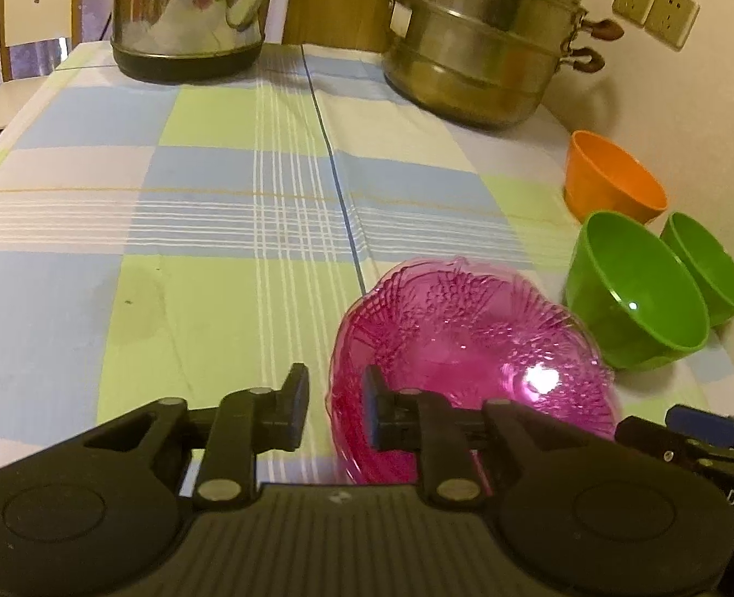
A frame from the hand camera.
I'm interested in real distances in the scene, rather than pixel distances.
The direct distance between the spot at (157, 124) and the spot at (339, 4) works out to 400 mm.
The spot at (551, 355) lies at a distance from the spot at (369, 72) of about 517 mm.
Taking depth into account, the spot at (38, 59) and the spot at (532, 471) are 1850 mm apart.
